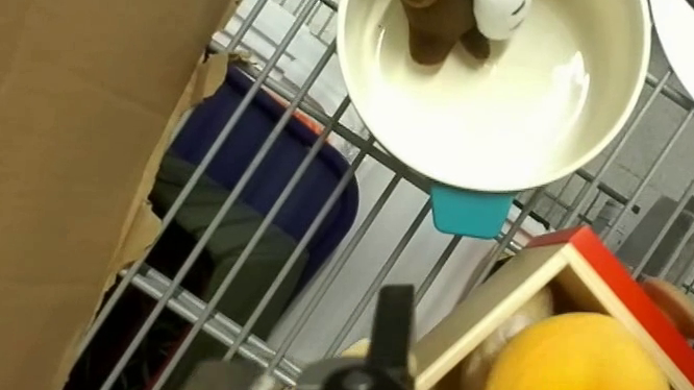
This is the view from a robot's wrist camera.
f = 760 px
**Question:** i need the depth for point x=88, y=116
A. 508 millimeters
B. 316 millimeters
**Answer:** B

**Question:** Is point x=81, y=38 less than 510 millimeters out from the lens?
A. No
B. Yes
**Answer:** B

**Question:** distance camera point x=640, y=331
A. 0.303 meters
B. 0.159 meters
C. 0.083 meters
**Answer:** A

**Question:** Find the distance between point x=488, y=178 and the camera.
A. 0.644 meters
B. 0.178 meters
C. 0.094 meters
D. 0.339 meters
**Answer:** D

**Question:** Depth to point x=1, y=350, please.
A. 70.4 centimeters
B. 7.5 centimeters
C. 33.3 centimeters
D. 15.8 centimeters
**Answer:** C

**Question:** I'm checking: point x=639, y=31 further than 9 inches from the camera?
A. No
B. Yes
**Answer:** B

